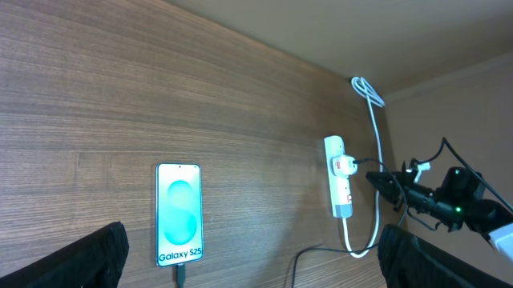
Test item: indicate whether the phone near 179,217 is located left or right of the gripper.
Left
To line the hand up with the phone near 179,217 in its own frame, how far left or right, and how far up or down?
0.115 m to the left and 0.193 m down
